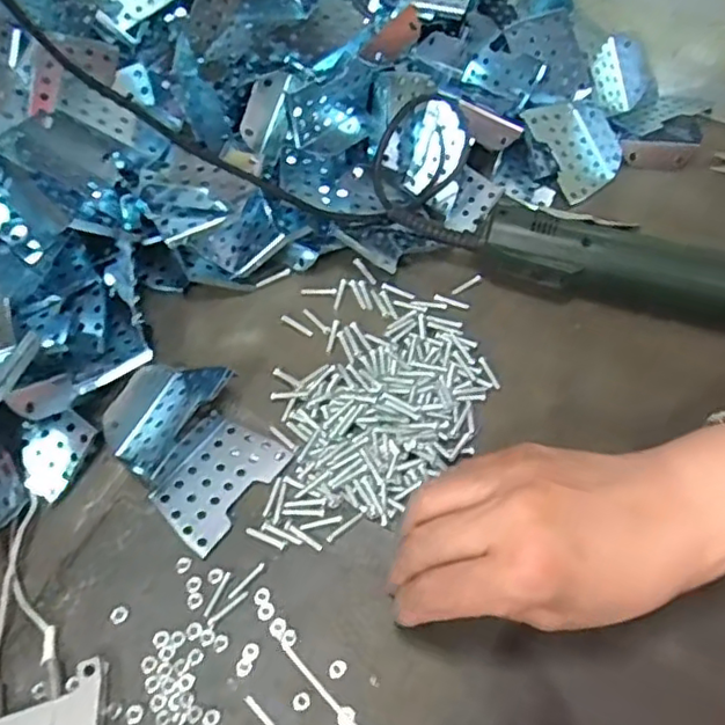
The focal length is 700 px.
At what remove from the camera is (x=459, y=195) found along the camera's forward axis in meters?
0.485

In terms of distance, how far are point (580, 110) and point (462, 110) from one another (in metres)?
0.107

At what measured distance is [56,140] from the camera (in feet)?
1.269

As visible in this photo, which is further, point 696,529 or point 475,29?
point 475,29

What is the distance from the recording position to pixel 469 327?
432 millimetres

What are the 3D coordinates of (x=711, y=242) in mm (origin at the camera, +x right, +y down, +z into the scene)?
(245, -84, 489)

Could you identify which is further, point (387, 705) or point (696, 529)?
point (387, 705)

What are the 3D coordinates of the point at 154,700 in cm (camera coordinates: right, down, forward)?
(-9.4, 15.3, 31.4)

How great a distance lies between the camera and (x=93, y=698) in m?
0.307

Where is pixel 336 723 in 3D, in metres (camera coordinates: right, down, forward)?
(-0.012, 0.161, 0.311)

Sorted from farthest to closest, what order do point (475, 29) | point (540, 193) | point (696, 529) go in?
point (475, 29), point (540, 193), point (696, 529)

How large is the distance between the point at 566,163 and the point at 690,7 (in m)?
0.143

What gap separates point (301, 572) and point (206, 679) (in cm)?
6.4

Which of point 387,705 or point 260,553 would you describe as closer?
point 387,705

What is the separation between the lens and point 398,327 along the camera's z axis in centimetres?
43.1

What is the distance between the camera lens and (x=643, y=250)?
42.8 cm

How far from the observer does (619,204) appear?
490 mm

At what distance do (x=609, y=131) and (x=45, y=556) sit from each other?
46.1cm

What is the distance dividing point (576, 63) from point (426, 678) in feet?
1.433

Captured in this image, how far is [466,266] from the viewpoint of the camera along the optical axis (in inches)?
18.06

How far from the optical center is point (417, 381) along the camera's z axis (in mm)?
403

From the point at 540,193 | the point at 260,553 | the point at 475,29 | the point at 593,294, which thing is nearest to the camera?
the point at 260,553

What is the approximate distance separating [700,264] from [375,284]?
199 millimetres
